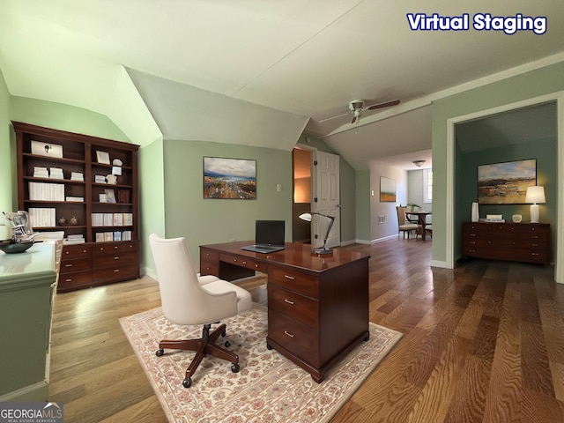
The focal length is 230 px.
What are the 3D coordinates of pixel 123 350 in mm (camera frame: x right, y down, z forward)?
(-1266, 1111, 1837)

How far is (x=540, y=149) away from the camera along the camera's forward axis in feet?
14.3

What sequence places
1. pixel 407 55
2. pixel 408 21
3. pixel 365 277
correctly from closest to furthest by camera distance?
pixel 365 277 < pixel 408 21 < pixel 407 55

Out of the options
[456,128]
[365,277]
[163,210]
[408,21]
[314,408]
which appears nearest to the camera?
[314,408]

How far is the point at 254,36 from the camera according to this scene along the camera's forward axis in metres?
2.31

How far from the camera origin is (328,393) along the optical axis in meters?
1.37

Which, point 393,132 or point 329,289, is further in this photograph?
point 393,132

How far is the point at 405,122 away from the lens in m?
4.62

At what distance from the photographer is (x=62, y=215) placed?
11.3 feet

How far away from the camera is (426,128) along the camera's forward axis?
461 centimetres

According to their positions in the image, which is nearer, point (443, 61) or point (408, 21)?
point (408, 21)

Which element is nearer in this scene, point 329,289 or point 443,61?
point 329,289

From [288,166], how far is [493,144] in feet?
14.1

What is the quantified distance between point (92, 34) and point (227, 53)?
1262 millimetres

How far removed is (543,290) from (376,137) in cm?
382

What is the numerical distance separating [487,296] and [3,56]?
6.16 meters

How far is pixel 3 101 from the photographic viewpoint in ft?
8.60

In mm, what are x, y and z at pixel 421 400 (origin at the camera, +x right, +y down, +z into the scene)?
(793, 1073, 1303)

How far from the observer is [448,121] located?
12.5ft

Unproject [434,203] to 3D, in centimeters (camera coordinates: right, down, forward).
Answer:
(269, -15, 405)

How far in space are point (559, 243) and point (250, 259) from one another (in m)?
4.16

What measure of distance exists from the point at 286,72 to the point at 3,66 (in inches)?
129

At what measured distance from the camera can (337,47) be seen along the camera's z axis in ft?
8.23
